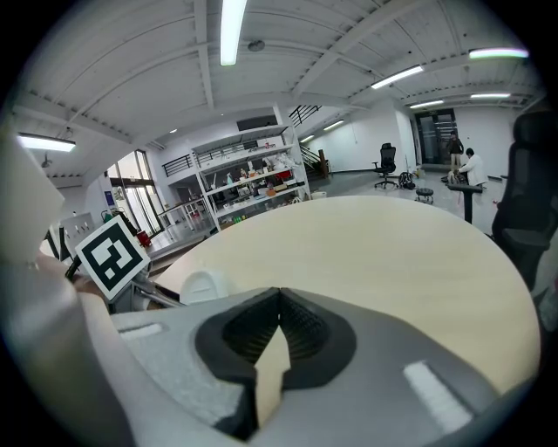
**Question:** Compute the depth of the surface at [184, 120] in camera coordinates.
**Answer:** around 1.90 m

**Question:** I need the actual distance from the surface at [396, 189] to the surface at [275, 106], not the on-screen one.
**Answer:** around 3.60 m

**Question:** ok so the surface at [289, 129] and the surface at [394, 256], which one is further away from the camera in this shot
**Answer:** the surface at [289, 129]

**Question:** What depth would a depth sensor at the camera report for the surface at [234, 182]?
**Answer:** around 2.17 m

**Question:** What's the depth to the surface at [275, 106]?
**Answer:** around 2.40 m

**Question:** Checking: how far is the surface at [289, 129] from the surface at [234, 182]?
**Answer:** around 1.61 m

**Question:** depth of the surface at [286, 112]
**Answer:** around 2.46 m

